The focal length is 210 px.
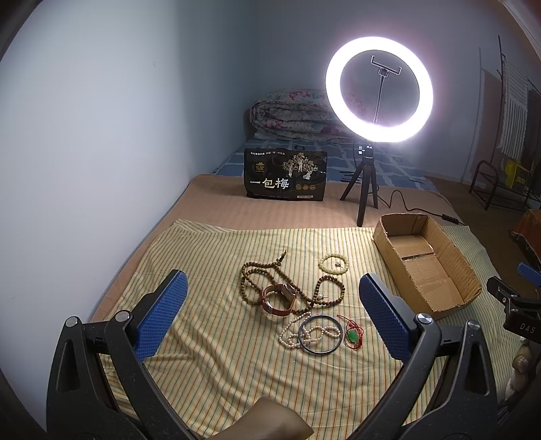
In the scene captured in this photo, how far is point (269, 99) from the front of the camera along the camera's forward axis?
3.557 ft

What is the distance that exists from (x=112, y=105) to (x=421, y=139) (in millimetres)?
2086

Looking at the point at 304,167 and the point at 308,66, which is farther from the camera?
the point at 308,66

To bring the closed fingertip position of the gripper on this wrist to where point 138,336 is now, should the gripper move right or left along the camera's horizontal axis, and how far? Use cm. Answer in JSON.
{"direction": "left", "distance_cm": 4.9}

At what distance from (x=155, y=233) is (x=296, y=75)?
1.40m

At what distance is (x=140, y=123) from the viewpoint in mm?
405

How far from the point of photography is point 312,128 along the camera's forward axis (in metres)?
1.16

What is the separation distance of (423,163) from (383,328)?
2.10 m

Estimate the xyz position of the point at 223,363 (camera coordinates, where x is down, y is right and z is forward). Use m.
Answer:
(0.216, -0.069, 0.238)

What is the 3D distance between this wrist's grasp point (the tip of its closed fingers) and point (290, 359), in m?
0.21

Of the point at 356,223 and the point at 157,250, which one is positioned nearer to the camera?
the point at 157,250

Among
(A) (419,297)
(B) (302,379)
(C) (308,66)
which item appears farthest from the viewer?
(C) (308,66)

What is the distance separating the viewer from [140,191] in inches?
17.72

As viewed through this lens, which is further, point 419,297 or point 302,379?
point 419,297

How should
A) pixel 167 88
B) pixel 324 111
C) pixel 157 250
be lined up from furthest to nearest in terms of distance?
1. pixel 324 111
2. pixel 167 88
3. pixel 157 250

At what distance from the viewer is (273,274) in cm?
38.3

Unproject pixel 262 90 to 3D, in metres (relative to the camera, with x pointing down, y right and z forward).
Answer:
(-0.905, -0.065, 1.345)

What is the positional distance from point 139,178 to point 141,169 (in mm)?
25

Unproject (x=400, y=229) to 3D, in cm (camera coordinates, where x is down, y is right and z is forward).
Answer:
(4.0, 31.7, 44.0)

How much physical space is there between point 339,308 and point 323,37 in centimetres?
166.1

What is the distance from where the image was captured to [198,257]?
0.41 metres

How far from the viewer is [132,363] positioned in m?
0.04

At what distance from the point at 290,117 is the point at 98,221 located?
111.2 centimetres

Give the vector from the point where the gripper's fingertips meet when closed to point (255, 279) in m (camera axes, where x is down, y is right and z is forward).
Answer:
(0.087, -0.028, 0.242)

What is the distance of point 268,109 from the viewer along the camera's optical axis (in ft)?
3.66

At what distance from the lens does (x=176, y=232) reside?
47.8cm

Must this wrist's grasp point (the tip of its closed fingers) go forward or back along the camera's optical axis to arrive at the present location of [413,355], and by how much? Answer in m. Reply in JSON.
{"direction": "back", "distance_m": 0.087}
